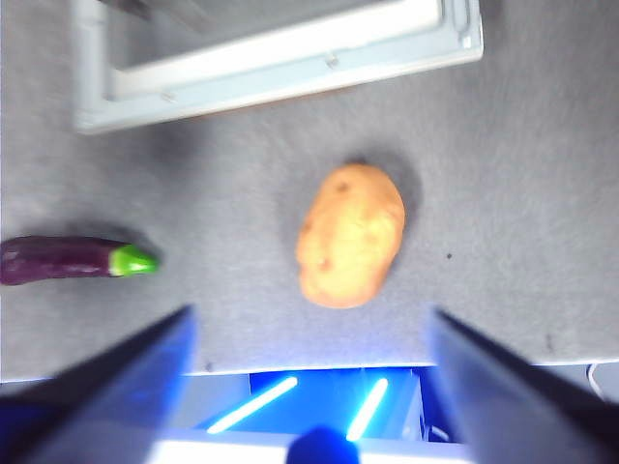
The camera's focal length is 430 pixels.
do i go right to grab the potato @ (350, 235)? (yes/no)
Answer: yes
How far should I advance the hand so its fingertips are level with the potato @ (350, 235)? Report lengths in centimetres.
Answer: 12.1 centimetres
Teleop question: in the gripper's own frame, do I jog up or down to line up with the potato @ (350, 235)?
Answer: down
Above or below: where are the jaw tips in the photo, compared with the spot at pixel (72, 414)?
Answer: above
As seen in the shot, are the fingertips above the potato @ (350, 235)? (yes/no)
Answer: no
